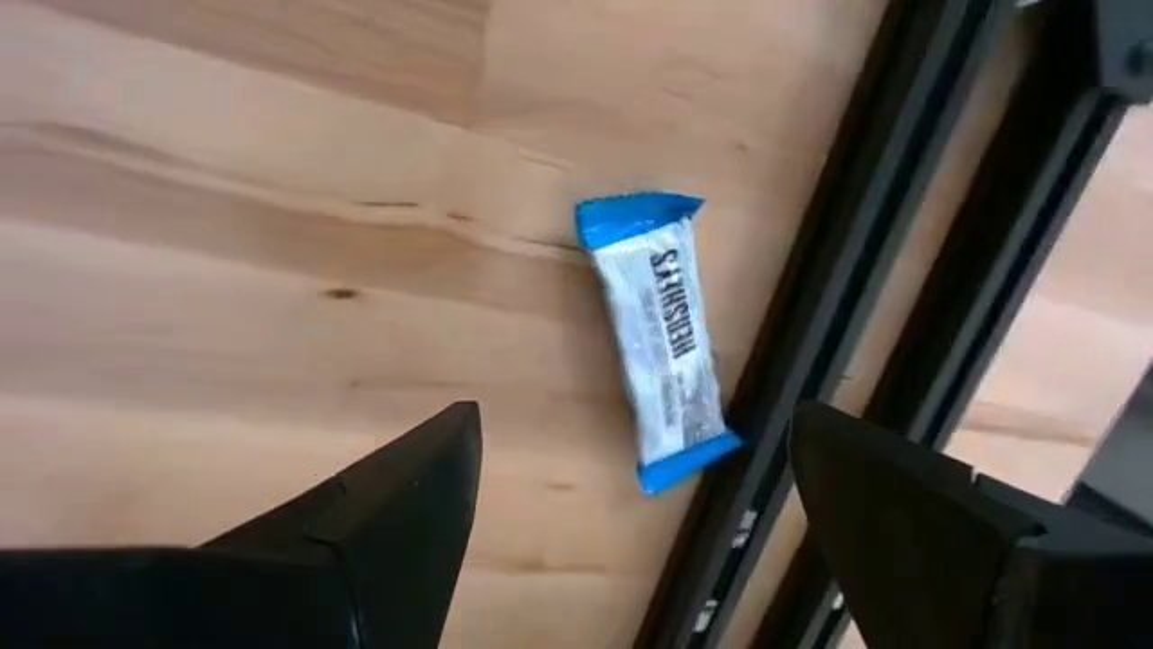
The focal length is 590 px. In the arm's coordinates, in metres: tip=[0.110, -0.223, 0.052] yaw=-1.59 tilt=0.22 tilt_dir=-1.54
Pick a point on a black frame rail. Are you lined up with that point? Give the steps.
Black frame rail: at (813, 309)
Going straight down, the gripper lands at: (575, 312)
Error right in the image ≈ 0.071 m
Error up in the image ≈ -0.001 m
Image right, in the arm's axes = (cos(yaw), sin(yaw)) = (cos(-1.59), sin(-1.59)) = (-0.019, -1.000)
Image up, in the arm's axes = (-sin(yaw), cos(yaw)) = (1.000, -0.019)
Move = error right × image right + error up × image up = 0.071 × (-0.019, -1.000) + (-0.001) × (1.000, -0.019) = (-0.002, -0.071) m
Target = tip + move = (0.110, -0.223) + (-0.002, -0.071) = (0.108, -0.294) m
Length of the move = √((-0.002)² + (-0.071)²) = 0.071 m
Lined up (within 0.02 m)? 0.071 ≥ 0.02, so no
